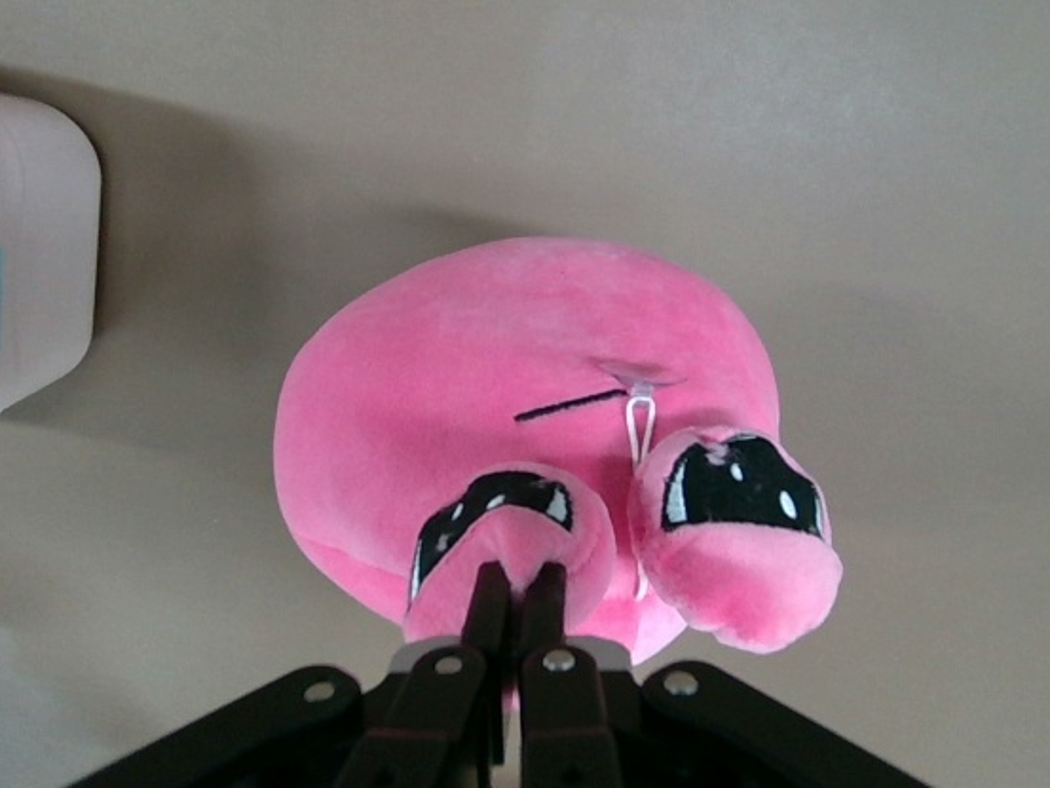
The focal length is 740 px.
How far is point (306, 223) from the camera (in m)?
0.506
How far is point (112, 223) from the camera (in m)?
0.511
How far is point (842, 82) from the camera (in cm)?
46.7
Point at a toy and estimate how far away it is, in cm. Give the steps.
Pixel: (525, 403)
Edge pixels: (278, 419), (800, 467)
Span in pixels = √((800 − 278)² + (467 − 419)²) = 524 px
True span ≈ 15.6 cm
Depth = focal length × true span / span in pixels = 740 × 15.6 / 524 = 22.0 cm
